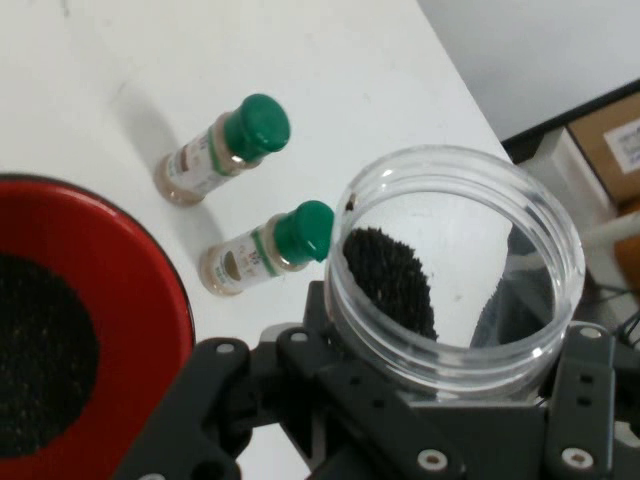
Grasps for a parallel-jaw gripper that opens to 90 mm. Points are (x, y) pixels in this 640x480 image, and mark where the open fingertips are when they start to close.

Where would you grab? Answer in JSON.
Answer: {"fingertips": [[210, 99], [265, 181]]}

